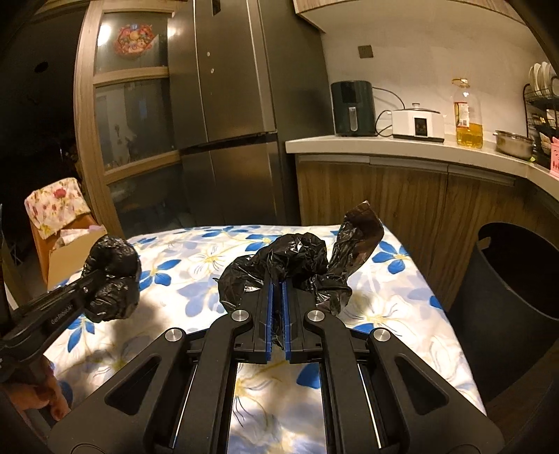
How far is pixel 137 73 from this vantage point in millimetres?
829

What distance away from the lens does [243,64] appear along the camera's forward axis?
0.66 metres

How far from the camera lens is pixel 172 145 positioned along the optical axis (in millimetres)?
1219

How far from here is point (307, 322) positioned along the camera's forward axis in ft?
0.25

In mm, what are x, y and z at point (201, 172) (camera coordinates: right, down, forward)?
(-405, -266, 1074)

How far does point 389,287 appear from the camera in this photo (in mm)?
254

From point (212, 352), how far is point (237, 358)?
0.040 feet

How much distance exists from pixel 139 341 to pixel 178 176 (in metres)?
1.26

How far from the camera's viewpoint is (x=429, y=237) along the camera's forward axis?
64.0cm

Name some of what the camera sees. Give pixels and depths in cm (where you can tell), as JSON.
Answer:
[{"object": "wooden glass-door cabinet", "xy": [129, 115]}, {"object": "dark round bin", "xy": [517, 300]}, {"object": "steel fridge", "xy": [223, 115], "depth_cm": 82.0}, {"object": "smaller crumpled black trash bag", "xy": [289, 265], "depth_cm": 12.8}, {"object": "counter", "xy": [401, 148], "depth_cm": 58.1}]

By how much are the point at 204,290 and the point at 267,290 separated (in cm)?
21.2

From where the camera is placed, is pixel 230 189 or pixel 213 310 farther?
pixel 230 189

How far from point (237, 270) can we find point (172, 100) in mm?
1306

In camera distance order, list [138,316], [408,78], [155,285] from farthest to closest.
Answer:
1. [408,78]
2. [155,285]
3. [138,316]

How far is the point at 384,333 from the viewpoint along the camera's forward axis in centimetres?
6.6

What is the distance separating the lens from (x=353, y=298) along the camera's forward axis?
9.63 inches

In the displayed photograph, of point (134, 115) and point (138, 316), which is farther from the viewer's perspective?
point (134, 115)

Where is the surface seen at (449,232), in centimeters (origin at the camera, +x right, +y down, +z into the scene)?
(62.7, 3.9, 58.3)
